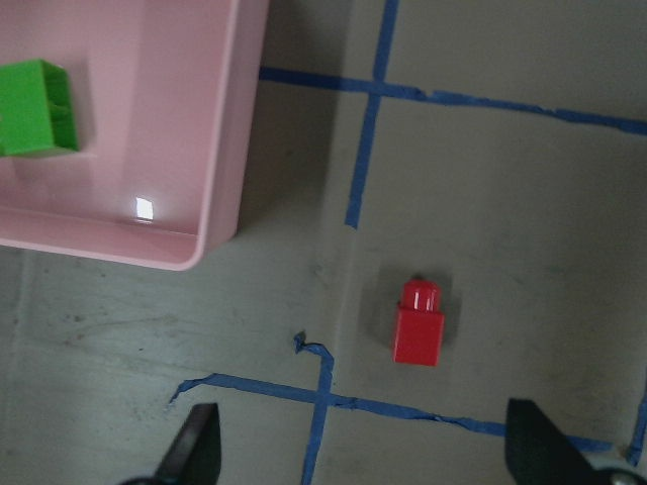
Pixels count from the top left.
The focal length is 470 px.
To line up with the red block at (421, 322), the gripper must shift right.
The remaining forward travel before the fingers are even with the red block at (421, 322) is 16.3 centimeters.
